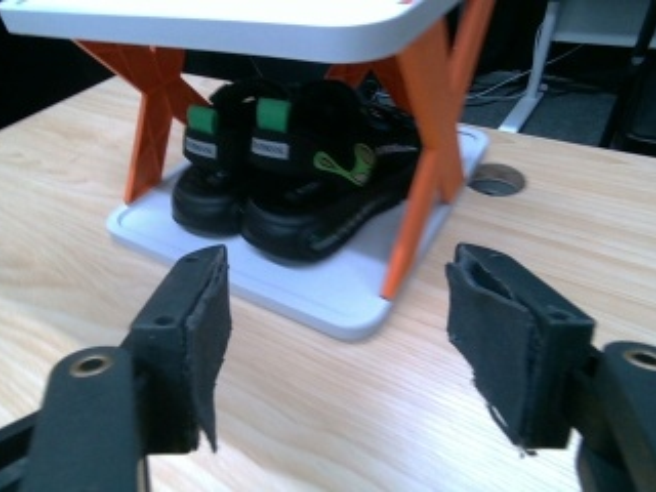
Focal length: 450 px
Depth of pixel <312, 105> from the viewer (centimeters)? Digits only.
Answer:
29
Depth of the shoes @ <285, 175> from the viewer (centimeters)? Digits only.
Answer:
30
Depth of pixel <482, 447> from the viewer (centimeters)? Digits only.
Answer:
22
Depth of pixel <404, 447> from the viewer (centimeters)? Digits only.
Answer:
22
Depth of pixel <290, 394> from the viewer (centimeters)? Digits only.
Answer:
24
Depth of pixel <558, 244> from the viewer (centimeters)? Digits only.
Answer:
32
